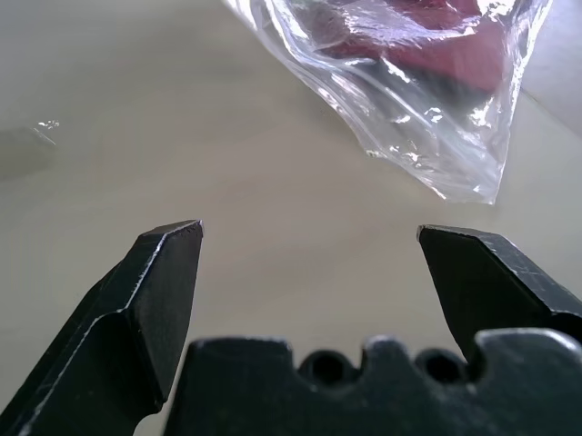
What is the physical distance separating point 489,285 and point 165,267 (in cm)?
6.5

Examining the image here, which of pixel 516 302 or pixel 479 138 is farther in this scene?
pixel 479 138

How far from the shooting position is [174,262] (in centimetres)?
7.9

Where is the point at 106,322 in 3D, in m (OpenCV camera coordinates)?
(-0.029, 0.017, 0.057)

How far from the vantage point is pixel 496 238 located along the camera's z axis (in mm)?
74

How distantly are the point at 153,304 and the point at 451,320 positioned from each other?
0.231 ft

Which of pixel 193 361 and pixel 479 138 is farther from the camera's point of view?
pixel 479 138

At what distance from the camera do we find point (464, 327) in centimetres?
8.3

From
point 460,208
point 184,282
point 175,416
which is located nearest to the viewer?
point 175,416

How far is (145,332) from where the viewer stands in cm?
6.2

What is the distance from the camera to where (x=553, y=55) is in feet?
0.867

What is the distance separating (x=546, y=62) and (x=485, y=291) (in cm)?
27.3

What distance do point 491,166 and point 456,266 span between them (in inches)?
6.06

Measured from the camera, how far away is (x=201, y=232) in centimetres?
10.6

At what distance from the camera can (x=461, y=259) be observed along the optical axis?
0.080 meters

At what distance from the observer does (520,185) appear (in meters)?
0.201

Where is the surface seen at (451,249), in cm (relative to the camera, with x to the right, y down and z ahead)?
(3.9, 0.8, 8.4)

